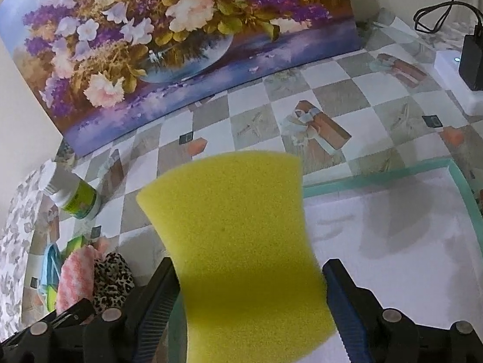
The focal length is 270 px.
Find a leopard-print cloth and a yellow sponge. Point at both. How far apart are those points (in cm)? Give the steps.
Leopard-print cloth: pixel (113, 280), depth ≈ 27.9 cm
Yellow sponge: pixel (226, 217), depth ≈ 10.5 cm
Gap in the image plane ≈ 18.0 cm
Depth gap = 27.9 − 10.5 = 17.4 cm
Total distance = √(gap in the image plane² + depth gap²) = √(18.0² + 17.4²) = 25.0 cm
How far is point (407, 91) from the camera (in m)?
0.296
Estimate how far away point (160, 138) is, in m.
0.417
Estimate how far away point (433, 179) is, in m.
0.225
